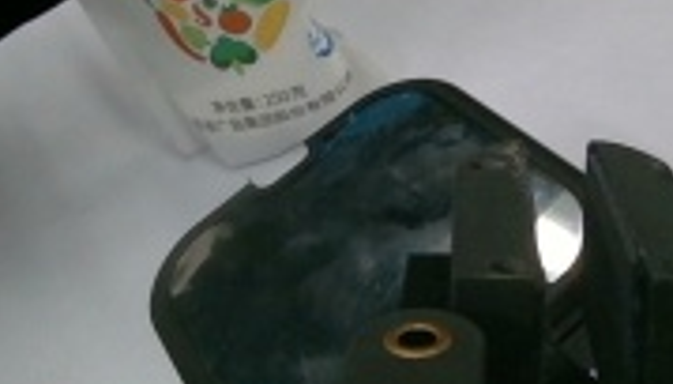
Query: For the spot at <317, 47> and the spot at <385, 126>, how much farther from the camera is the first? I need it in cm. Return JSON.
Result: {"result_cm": 13.5}
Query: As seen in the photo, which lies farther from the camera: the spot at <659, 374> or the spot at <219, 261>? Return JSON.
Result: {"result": "spot at <219, 261>"}
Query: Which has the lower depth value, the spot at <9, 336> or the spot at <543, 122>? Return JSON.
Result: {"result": "spot at <543, 122>"}
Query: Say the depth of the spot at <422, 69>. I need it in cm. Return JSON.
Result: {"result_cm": 31.3}
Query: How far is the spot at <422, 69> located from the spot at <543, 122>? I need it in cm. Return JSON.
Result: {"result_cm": 6.3}
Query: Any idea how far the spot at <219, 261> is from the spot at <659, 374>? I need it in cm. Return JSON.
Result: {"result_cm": 10.2}
